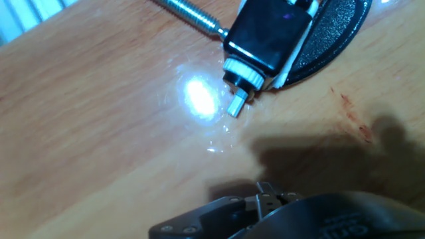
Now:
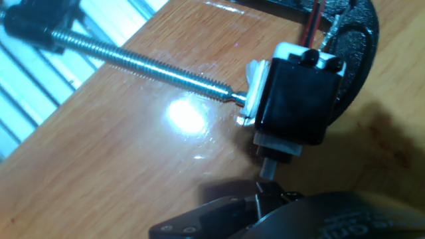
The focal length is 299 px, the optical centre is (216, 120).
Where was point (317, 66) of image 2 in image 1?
[291, 1]
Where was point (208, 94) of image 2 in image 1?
[196, 25]
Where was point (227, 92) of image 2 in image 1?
[214, 25]
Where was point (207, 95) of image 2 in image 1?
[196, 26]
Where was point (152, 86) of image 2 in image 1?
[151, 9]
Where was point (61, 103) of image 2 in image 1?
[67, 5]
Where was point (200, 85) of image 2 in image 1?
[191, 13]
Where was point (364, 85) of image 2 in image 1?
[347, 55]
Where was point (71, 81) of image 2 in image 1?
out of view
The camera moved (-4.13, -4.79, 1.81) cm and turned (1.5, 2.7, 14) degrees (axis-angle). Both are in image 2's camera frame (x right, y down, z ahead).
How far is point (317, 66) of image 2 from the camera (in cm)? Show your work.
Same point in image 1: (291, 1)
Lens distortion: small
Without the rotation = (291, 1) rotated by (-1.5, -2.7, -14) degrees = (246, -2)
Parallax in x = 246 - 317 = -71 px
Pixels from centre = 246 - 216 = 30 px
Depth = (focal length * move right - pixels from centre * move ahead) / parallax = (299 * (-4.13) - 30 * 1.81) / (-71) = (-1234.87 - 54.3) / (-71) = -1289.17 / (-71) = 18.2 cm
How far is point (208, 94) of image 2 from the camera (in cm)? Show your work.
Same point in image 1: (196, 25)
Lens distortion: small
Without the rotation = (196, 25) rotated by (-1.5, -2.7, -14) degrees = (161, 42)
Parallax in y = 42 - 94 = -52 px
Pixels from centre = 42 - 120 = -78 px
Depth = (focal length * move down - pixels from centre * move ahead) / parallax = (299 * (-4.79) - (-78) * 1.81) / (-52) = (-1432.21 - (-141.18)) / (-52) = -1291.03 / (-52) = 24.8 cm
